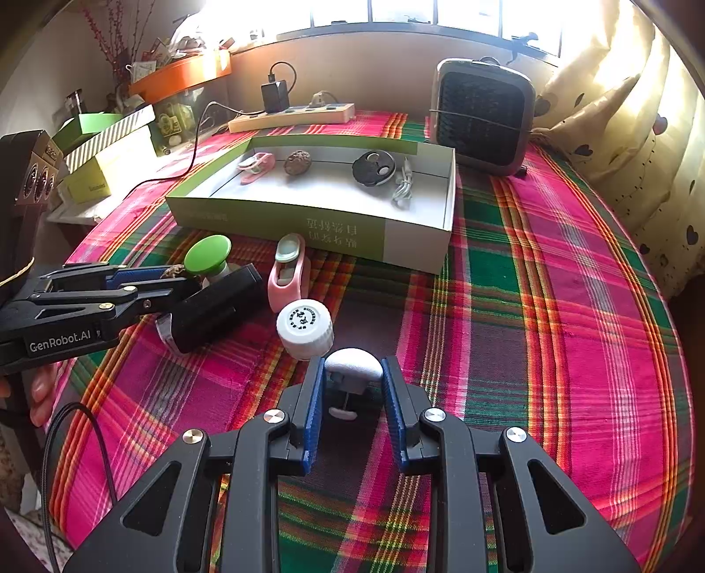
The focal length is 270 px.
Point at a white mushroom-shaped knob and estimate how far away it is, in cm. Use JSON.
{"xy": [353, 364], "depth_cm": 11.0}
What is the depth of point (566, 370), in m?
0.12
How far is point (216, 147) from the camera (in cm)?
39.2
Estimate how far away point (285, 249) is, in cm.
15.5
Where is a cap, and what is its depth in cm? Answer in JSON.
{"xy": [304, 326], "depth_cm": 12.7}
